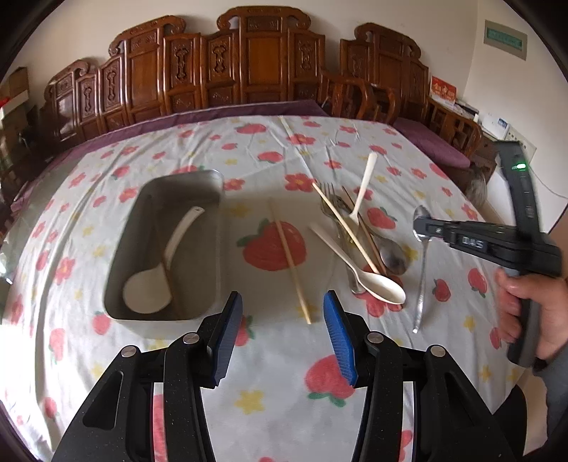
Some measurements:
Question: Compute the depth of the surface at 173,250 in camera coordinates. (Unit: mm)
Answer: 229mm

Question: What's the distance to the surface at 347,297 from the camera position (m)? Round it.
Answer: 0.23m

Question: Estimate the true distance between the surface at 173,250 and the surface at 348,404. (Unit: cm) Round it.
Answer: 25cm

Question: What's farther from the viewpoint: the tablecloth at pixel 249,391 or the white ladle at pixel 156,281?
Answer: the white ladle

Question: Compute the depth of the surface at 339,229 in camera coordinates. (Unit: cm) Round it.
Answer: 29cm

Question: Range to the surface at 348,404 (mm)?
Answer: 154mm

